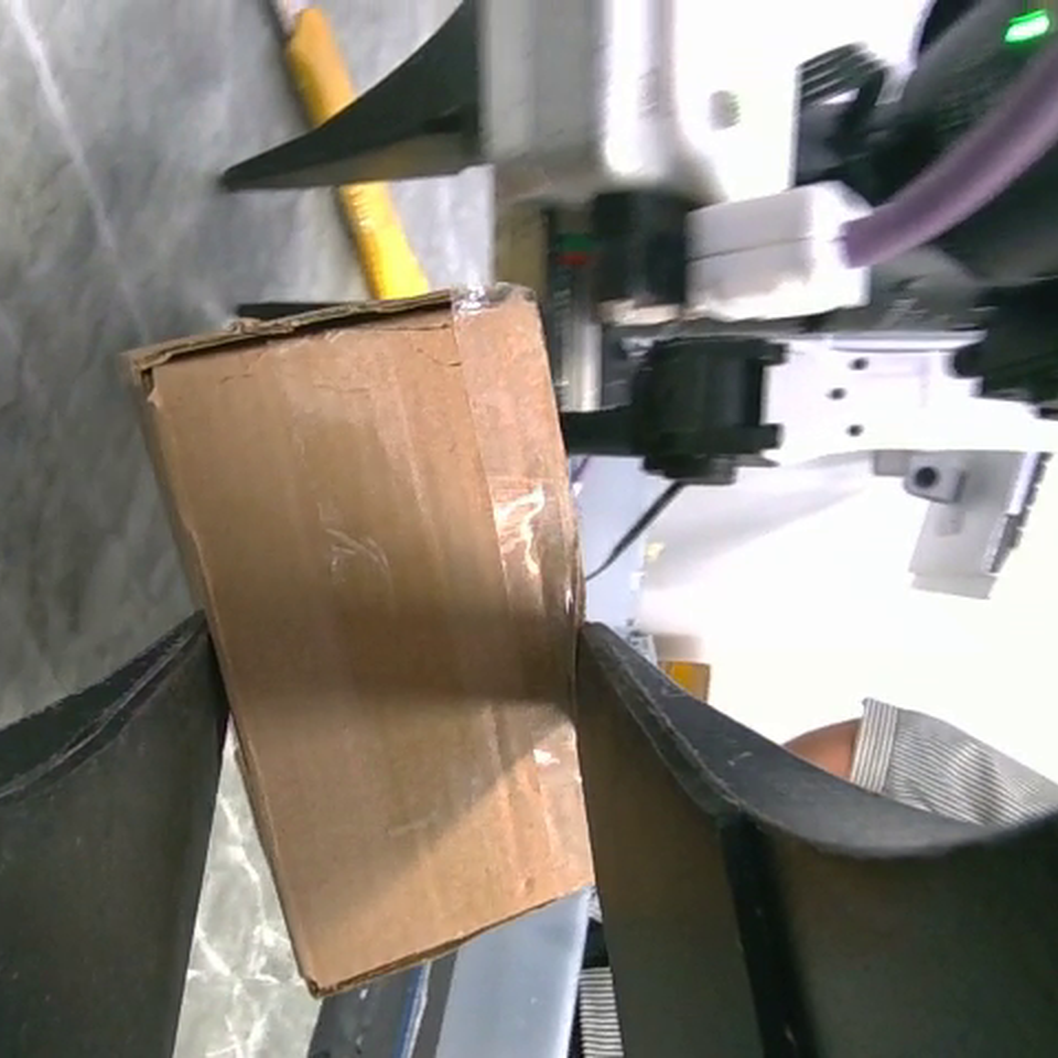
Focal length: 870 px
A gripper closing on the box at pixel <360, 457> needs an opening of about 58mm.
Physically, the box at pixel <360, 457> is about 107mm in length.
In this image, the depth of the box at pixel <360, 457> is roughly 131mm.
